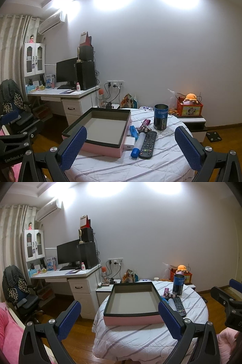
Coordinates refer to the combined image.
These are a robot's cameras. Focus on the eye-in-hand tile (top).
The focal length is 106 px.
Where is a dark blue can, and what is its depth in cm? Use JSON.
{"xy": [160, 119], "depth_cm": 44.1}
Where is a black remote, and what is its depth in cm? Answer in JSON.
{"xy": [148, 145], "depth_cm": 34.9}
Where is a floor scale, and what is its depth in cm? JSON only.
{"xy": [214, 137], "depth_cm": 117.4}
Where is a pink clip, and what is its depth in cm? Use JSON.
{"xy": [145, 125], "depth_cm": 47.2}
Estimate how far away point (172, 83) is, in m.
1.327
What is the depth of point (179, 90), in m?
1.329
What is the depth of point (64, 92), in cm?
120.4
